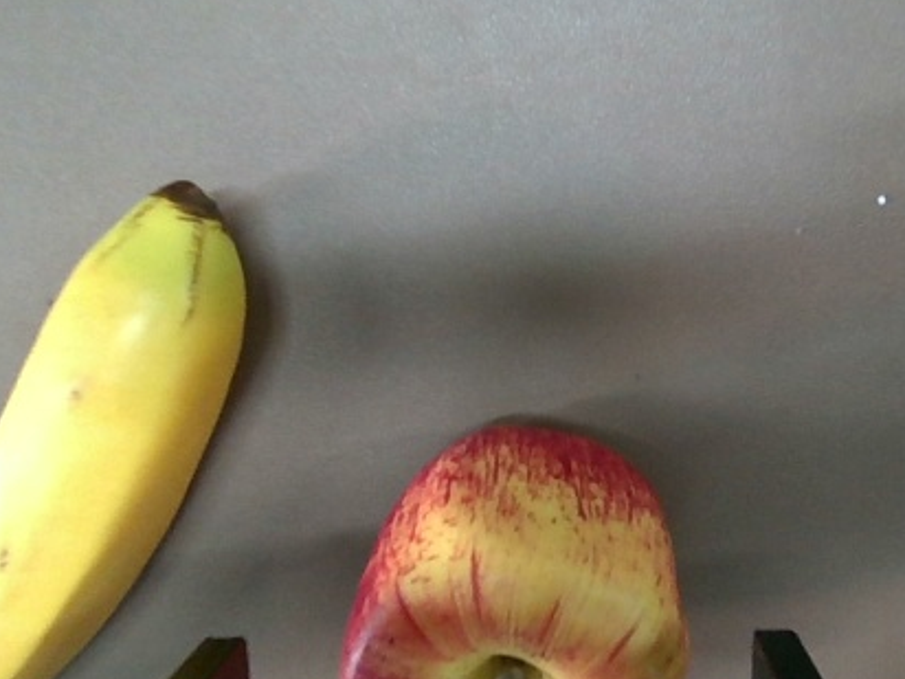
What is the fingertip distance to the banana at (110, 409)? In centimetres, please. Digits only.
9.1
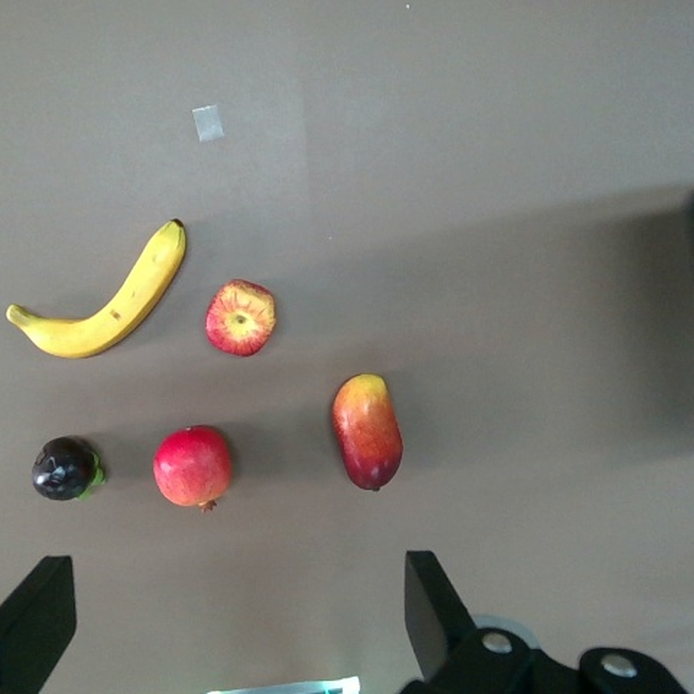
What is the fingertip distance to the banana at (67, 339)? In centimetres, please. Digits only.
43.1
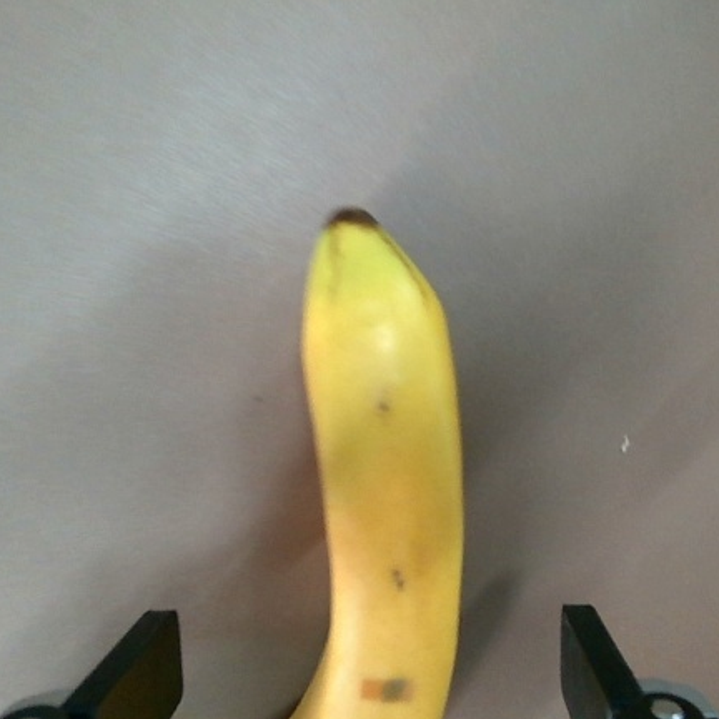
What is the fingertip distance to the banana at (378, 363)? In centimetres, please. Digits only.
7.1
